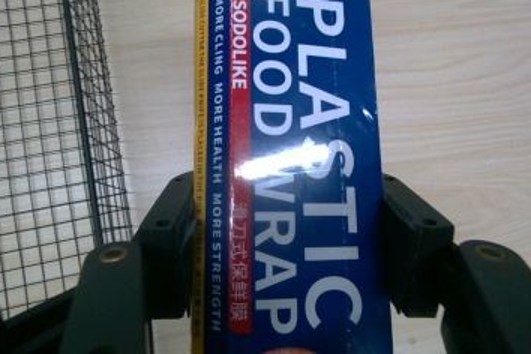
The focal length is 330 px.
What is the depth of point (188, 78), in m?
0.259
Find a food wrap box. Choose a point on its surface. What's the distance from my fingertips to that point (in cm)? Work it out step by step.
Where the fingertips would meet: pixel (278, 195), depth ≈ 11.4 cm
Food wrap box: pixel (288, 297), depth ≈ 7.7 cm
Ahead = object depth - fingertip depth = 7.7 - 11.4 = -3.7 cm
Right of the fingertips ≈ -0.1 cm
Down from the fingertips ≈ 2.2 cm
Straight-line distance = √(ahead² + right² + down²) = √((-3.7)² + (-0.1)² + 2.2²) = 4.3 cm
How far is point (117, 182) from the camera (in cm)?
24.5
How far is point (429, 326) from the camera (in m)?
0.257
